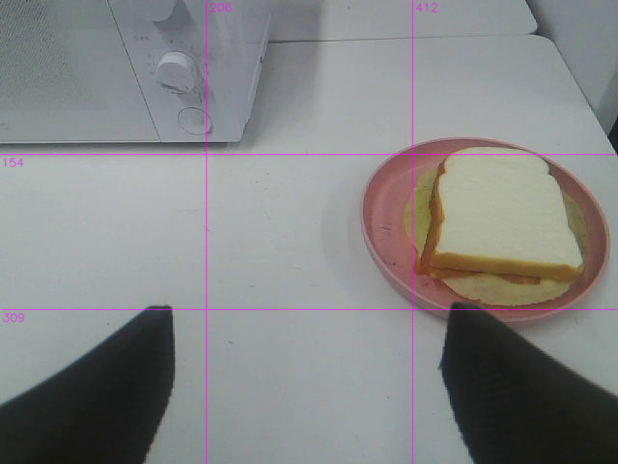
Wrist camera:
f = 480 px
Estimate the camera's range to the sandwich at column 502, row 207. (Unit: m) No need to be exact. 0.41 m.
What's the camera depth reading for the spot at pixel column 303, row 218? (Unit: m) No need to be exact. 0.48 m.
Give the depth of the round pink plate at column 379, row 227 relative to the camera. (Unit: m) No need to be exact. 0.46 m.
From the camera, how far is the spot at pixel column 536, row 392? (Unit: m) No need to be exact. 0.08 m.
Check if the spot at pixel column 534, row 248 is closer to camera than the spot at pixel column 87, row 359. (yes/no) No.
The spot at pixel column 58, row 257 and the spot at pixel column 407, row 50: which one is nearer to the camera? The spot at pixel column 58, row 257.
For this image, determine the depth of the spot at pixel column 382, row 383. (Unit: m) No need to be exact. 0.36 m.
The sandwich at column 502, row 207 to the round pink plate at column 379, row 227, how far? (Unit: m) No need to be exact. 0.11 m.
